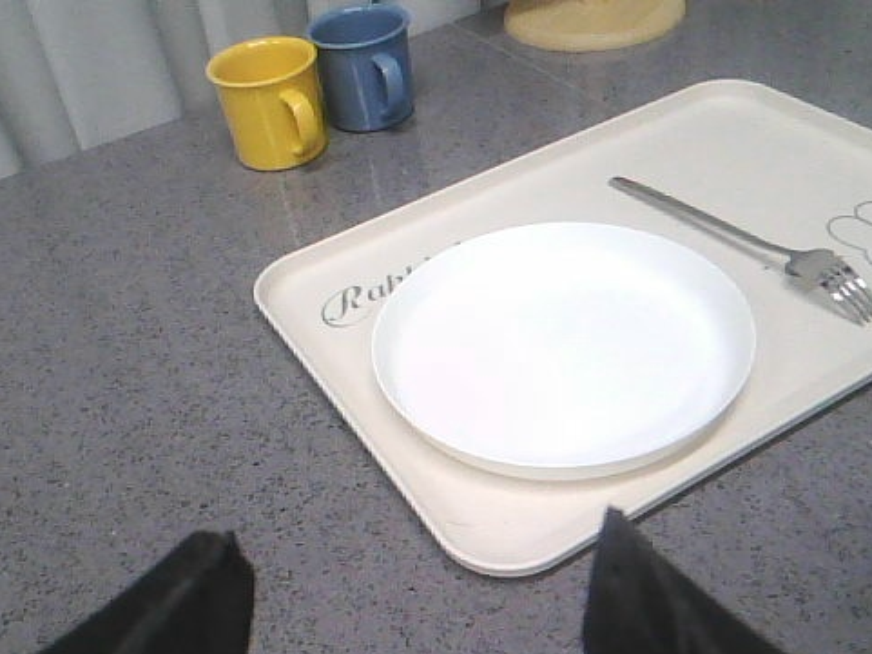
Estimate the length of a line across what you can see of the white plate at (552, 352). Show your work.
Physical size ≈ 18.1 cm
Opposite edges: (372, 351), (753, 351)
Apparent size = 753 - 372 = 381 px
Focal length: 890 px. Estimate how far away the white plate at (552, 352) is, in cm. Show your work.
Depth = focal length × physical size / apparent size = 890 × 18.1 / 381 = 42.3 cm
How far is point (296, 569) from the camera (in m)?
0.372
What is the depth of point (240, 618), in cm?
11.2
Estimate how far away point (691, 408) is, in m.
0.402
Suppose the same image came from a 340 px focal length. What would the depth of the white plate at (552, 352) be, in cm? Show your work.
Depth = focal length × physical size / apparent size = 340 × 18.1 / 381 = 16.2 cm
